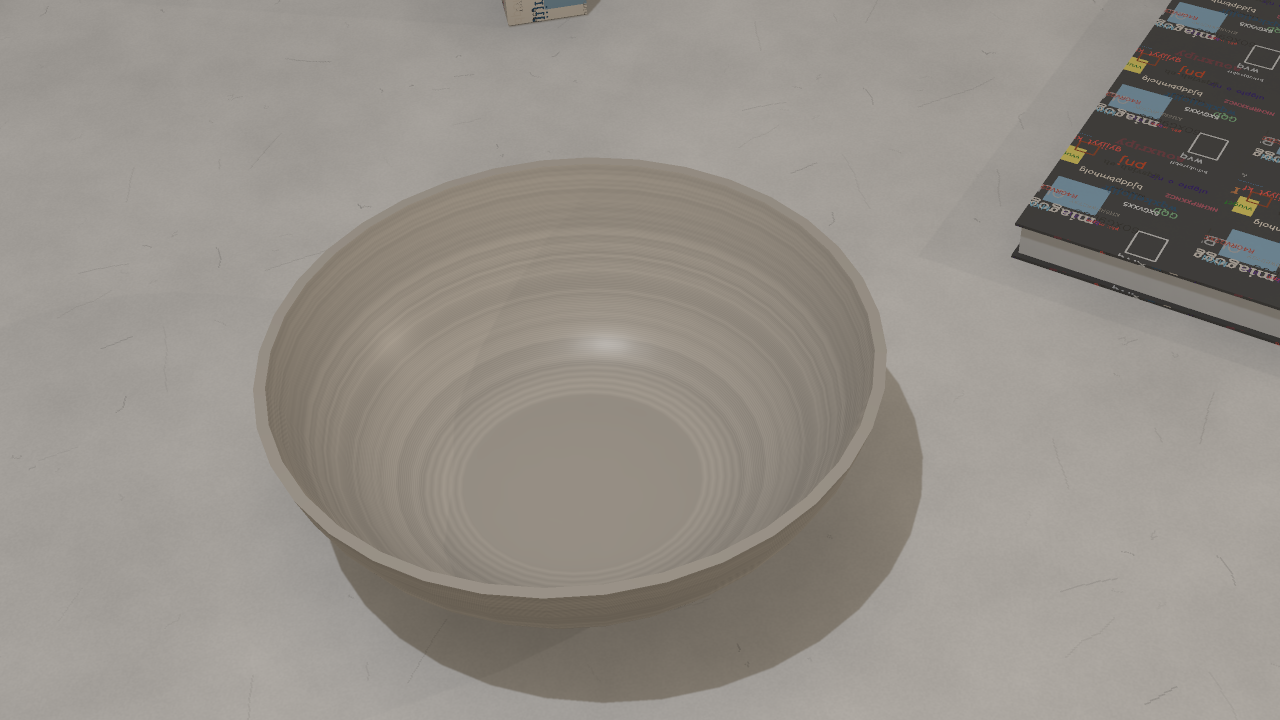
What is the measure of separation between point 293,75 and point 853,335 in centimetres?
26.6

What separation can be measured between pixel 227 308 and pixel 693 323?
0.147m

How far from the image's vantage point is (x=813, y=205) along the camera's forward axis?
0.586 m

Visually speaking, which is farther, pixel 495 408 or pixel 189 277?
pixel 189 277

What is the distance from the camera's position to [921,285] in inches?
21.91

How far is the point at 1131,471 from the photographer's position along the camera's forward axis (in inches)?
19.62

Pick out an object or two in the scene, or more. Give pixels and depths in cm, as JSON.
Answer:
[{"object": "bowl", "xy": [571, 389], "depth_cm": 52.5}]

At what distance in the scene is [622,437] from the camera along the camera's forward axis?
51.1 centimetres

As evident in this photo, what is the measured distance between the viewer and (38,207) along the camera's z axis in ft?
1.983

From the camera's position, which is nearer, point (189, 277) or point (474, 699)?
point (474, 699)

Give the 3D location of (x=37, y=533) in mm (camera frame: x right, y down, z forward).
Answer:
(-164, 47, 501)

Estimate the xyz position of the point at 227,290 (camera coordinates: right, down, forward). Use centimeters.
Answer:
(-12.8, -2.2, 57.0)

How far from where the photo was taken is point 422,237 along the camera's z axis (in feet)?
1.702

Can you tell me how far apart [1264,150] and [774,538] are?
9.74 inches

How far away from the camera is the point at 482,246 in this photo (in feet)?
1.729

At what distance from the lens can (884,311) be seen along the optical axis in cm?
54.9

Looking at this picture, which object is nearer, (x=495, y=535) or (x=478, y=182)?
(x=495, y=535)
